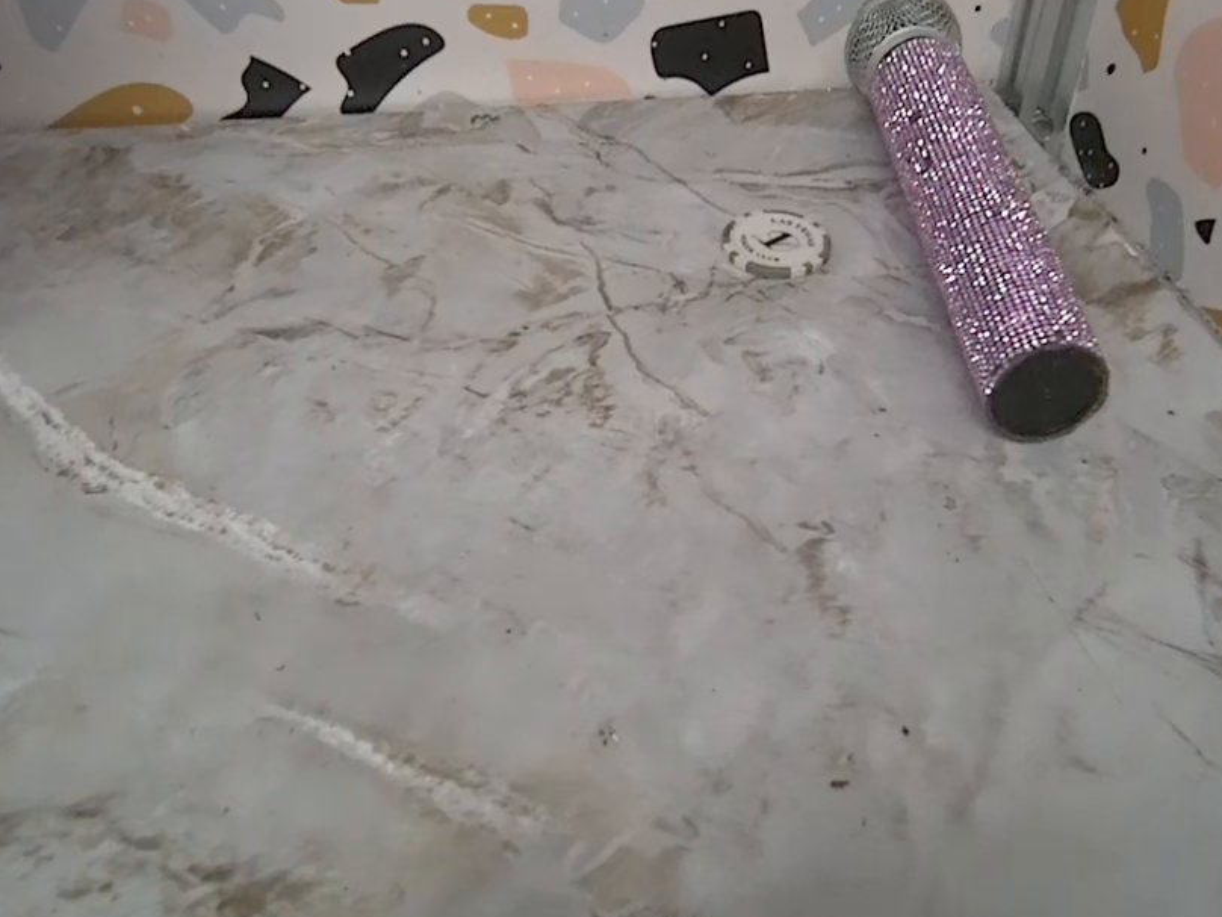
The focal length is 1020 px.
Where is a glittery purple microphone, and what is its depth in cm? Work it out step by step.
Position in the image: (1009, 301)
Edge pixels: (918, 234), (1024, 189)
Span in the image = √((1024 - 918)² + (234 - 189)²) = 115 px
Physical span ≈ 3.6 cm
Distance from the camera = focal length · physical span / span in the image = 1020 · 3.6 / 115 = 31.9 cm
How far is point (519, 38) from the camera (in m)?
0.469
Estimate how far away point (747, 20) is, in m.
0.491
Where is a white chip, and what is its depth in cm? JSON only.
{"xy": [778, 245], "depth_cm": 37.0}
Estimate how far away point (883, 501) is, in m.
0.284
